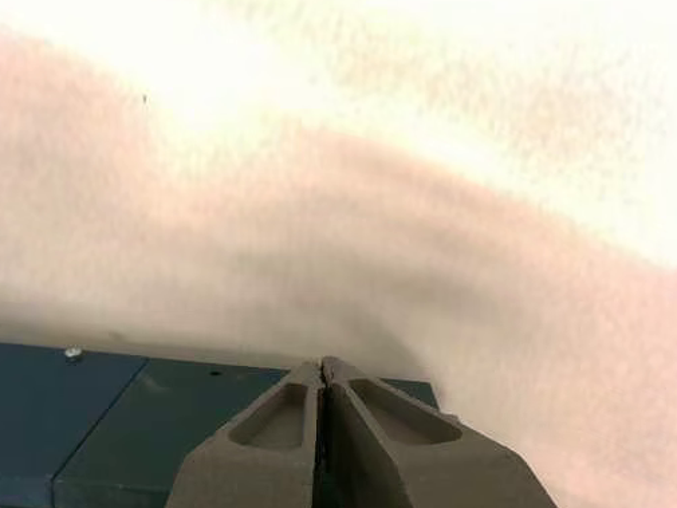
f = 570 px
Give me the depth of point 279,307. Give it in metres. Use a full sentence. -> Relative to the camera, point 279,307 sits at a depth of 0.207 metres.
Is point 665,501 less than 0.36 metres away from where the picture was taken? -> Yes
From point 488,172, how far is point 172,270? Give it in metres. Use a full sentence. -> A straight line from point 488,172 to point 172,270 would be 0.115 metres long.
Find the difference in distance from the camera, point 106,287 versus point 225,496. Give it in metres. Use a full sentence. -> The range offset of point 106,287 beyond point 225,496 is 0.135 metres.
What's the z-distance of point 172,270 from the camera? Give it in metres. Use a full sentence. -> Point 172,270 is at a depth of 0.204 metres.
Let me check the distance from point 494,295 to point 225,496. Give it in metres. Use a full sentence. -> The vector from point 494,295 to point 225,496 has a length of 0.153 metres.
